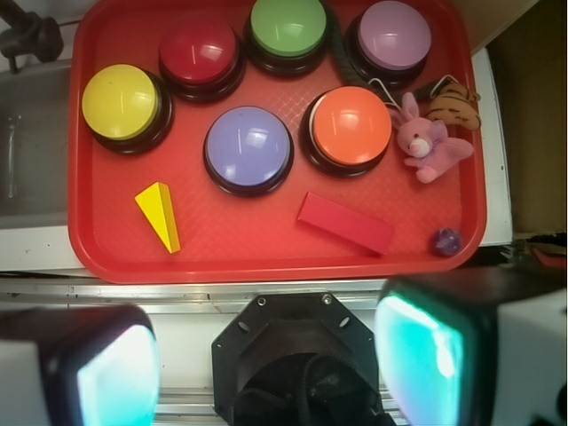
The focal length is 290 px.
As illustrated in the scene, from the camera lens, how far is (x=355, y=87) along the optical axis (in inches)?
9.78

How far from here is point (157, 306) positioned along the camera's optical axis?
0.259 meters

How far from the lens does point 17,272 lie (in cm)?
26.5

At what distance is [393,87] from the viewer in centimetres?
27.5

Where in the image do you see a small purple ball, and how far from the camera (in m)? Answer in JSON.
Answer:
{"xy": [445, 240], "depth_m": 0.259}

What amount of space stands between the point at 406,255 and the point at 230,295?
0.168 metres

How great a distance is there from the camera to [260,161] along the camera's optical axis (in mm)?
246

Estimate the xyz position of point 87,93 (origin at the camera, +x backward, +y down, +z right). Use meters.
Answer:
(-0.239, -0.106, -0.156)

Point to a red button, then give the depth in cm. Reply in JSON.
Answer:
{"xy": [200, 52], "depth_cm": 24.7}

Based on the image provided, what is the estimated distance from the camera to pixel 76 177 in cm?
25.3

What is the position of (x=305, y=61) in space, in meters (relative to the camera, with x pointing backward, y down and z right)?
(-0.265, -0.144, 0.033)

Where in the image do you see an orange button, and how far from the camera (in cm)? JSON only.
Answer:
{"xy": [351, 127], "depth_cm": 24.5}

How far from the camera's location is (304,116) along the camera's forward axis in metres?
0.261

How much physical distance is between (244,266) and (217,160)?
96 millimetres

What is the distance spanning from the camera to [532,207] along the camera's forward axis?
0.891ft

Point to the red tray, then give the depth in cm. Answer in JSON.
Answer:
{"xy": [267, 257], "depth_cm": 26.9}

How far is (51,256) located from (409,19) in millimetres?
405

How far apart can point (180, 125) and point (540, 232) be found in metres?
0.365

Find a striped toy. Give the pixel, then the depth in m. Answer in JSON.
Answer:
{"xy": [453, 106], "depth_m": 0.254}

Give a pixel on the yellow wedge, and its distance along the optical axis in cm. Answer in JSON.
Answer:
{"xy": [161, 216], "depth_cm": 24.7}
